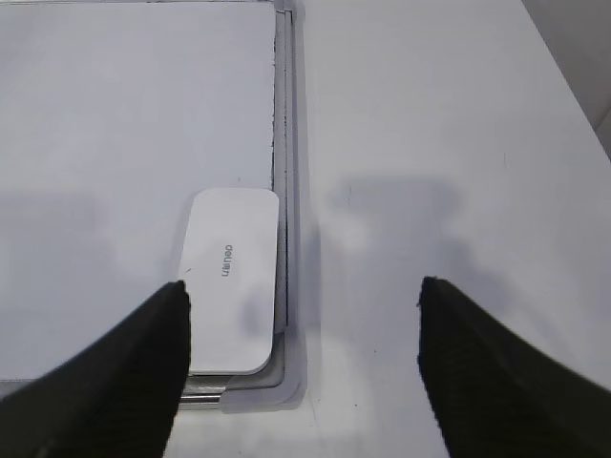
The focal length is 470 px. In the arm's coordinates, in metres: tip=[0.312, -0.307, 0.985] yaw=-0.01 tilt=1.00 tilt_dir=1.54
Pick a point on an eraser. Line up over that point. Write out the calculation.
Eraser: at (231, 277)
Where the gripper would land: (290, 424)
Gap right in the image: about -0.037 m
Gap up in the image: about 0.078 m
Image right, in the arm's axes = (cos(yaw), sin(yaw)) = (cos(-0.01), sin(-0.01)) = (1.000, -0.010)
Image up, in the arm's axes = (-sin(yaw), cos(yaw)) = (0.010, 1.000)
Move = gap right * image right + gap up * image up = -0.037 * (1.000, -0.010) + 0.078 * (0.010, 1.000) = (-0.036, 0.078) m
Target = tip + move = (0.312, -0.307) + (-0.036, 0.078) = (0.276, -0.229) m
Distance to move = sqrt((-0.036)^2 + 0.078^2) = 0.086 m
Lined up before moving (within 0.02 m)? 0.086 >= 0.02, so no
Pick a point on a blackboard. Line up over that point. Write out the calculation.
Blackboard: at (115, 114)
Where the gripper would land: (290, 424)
Gap right in the image: about -0.157 m
Gap up in the image: about 0.259 m
Image right, in the arm's axes = (cos(yaw), sin(yaw)) = (cos(-0.01), sin(-0.01)) = (1.000, -0.010)
Image up, in the arm's axes = (-sin(yaw), cos(yaw)) = (0.010, 1.000)
Move = gap right * image right + gap up * image up = -0.157 * (1.000, -0.010) + 0.259 * (0.010, 1.000) = (-0.154, 0.261) m
Target = tip + move = (0.312, -0.307) + (-0.154, 0.261) = (0.158, -0.046) m
Distance to move = sqrt((-0.154)^2 + 0.261^2) = 0.303 m
Lined up before moving (within 0.02 m)? 0.303 >= 0.02, so no
